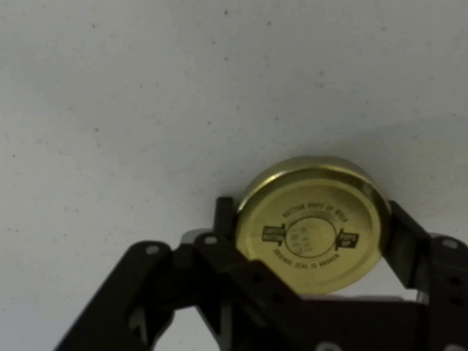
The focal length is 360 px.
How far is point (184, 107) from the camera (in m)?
0.146
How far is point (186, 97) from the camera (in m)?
0.144
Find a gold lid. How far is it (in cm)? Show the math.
Position in the image: (313, 210)
Edge pixels: (255, 179), (375, 263)
Span in the image = √((375 - 255)² + (263 - 179)²) = 146 px
Real span ≈ 6.4 cm
Distance from the camera = focal length · real span / span in the image = 360 · 6.4 / 146 = 15.8 cm
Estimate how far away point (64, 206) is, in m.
0.162
